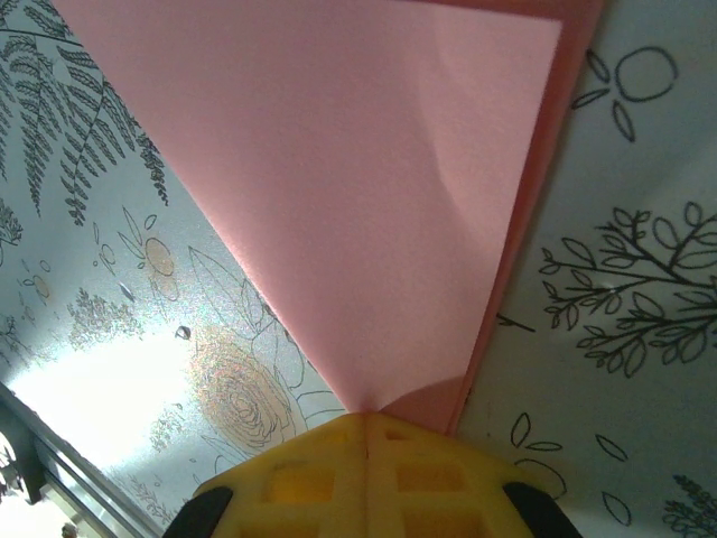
What's the camera's distance to the paper at column 336, row 168?
Answer: 70 millimetres or so.
Please tell me the depth of the point at column 240, row 302 as seen from the camera.
Answer: About 100 millimetres from the camera.
Depth reading at the point at column 468, row 325?
Answer: The point at column 468, row 325 sits about 69 millimetres away.
Find the distance between the point at column 594, row 356 and the camera.
Answer: Roughly 63 millimetres.
What's the distance to the point at column 403, row 321 from the camera position?
Answer: It's 74 millimetres away.
From the paper at column 336, row 168, how far is the point at column 403, row 321?
Answer: Approximately 28 millimetres.
Work out how far the point at column 670, row 392 is from the camera's viewpoint.
Answer: Around 59 millimetres.
